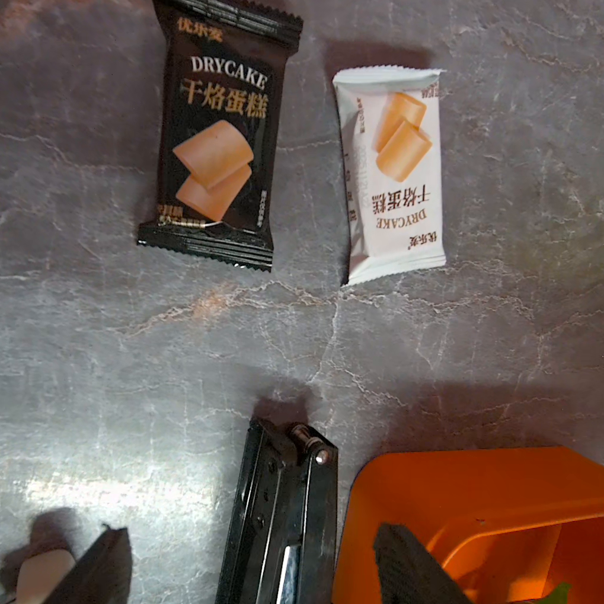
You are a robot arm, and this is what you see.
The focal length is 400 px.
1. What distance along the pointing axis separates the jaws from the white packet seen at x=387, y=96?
12.2 cm
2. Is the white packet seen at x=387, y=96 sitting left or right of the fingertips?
Right
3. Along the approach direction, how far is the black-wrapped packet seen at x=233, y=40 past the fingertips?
10.2 cm
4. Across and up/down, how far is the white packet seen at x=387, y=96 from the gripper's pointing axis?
Right by 5.4 cm, up by 9.1 cm
